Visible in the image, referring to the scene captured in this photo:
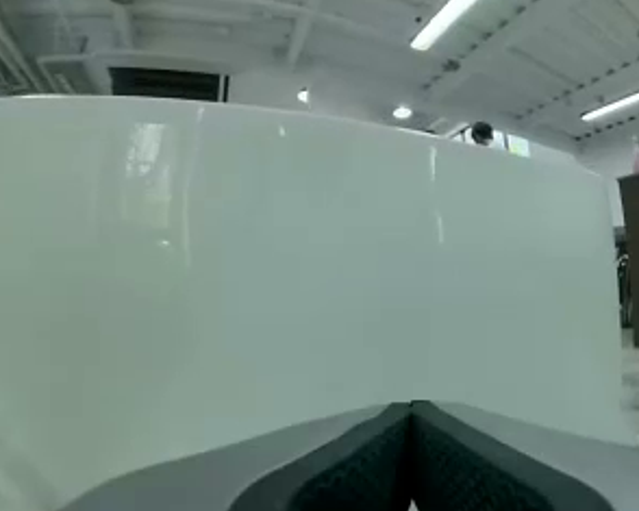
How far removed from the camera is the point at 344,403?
376 mm

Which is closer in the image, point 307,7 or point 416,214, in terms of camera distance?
point 416,214

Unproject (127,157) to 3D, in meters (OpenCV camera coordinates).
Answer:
(-0.204, -0.098, 0.333)

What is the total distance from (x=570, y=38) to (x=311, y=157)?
13.005 ft

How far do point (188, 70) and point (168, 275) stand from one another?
379.5cm

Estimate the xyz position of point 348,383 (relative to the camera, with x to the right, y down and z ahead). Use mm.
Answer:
(30, 151, 378)

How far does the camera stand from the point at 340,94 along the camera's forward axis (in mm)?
3524

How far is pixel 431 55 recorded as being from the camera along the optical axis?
3.072 meters

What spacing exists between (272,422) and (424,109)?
14.099 ft

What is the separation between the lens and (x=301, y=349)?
1.205 feet

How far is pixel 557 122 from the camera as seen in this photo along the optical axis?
13.428 ft

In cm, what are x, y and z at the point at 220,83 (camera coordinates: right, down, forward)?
(-117.5, -187.6, 351.0)

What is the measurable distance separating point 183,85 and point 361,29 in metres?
2.020

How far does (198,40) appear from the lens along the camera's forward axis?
295.1cm

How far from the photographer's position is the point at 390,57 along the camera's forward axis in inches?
127.68

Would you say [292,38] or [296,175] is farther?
[292,38]

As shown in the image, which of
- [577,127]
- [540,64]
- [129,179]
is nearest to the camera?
[129,179]

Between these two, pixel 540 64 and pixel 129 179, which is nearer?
pixel 129 179

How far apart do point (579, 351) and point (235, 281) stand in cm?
58.5

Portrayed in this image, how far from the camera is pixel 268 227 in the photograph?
367 mm

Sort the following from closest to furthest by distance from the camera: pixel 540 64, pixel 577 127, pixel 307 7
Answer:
pixel 307 7 → pixel 540 64 → pixel 577 127

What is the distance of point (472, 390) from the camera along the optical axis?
0.421 m

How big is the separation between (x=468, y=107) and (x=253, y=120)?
4610 millimetres
